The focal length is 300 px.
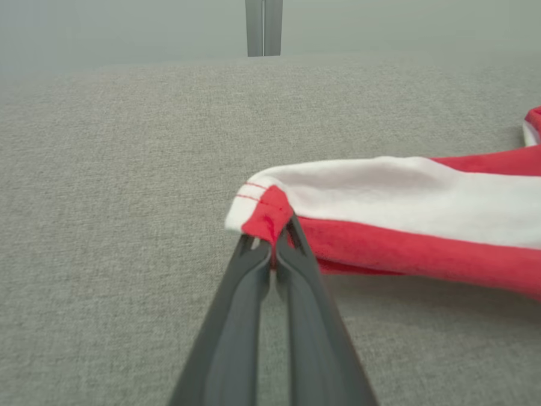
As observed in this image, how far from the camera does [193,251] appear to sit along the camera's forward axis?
14.8cm

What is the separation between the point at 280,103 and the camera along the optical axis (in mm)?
241

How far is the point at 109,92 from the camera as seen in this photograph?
258mm

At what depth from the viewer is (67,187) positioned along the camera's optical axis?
0.175m

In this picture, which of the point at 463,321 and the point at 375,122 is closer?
the point at 463,321

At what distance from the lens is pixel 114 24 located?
0.538 metres

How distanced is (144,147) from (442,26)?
739 millimetres

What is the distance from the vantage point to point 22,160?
0.193m

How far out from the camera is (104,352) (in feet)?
0.387

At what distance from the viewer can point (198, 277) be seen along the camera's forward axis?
0.457ft

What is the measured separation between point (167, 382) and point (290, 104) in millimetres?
205

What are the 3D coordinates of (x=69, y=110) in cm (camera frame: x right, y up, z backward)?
(-16.8, 7.8, -23.7)

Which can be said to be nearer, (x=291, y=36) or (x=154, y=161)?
(x=154, y=161)

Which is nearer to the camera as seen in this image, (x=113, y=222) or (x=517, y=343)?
(x=517, y=343)

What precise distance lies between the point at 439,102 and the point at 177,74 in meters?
0.244

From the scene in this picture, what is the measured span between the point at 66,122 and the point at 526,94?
0.402 meters

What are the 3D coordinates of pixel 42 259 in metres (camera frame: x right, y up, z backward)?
(-0.115, -0.028, -0.143)

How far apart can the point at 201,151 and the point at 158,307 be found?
0.347ft

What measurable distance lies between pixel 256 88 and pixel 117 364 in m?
0.227

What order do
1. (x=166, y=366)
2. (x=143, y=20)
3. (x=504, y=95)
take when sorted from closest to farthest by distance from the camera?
(x=166, y=366)
(x=504, y=95)
(x=143, y=20)

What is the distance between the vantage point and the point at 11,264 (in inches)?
5.55

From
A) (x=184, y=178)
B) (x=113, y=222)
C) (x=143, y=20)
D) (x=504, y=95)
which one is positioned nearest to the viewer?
(x=113, y=222)

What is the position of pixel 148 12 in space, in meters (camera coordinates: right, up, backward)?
(-0.231, 0.361, -0.534)
